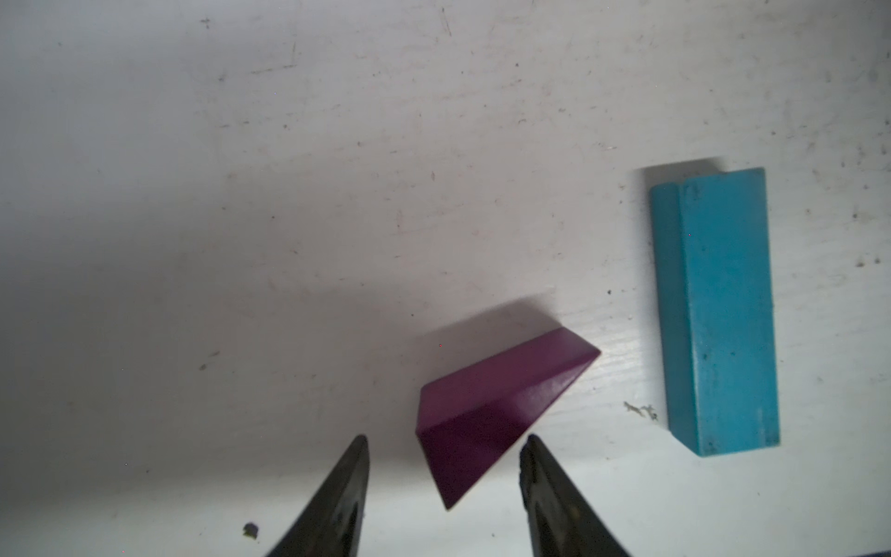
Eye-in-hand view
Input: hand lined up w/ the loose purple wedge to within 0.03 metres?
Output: Yes
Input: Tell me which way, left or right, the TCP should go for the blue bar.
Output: Right
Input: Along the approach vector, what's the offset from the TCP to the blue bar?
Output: ~0.024 metres
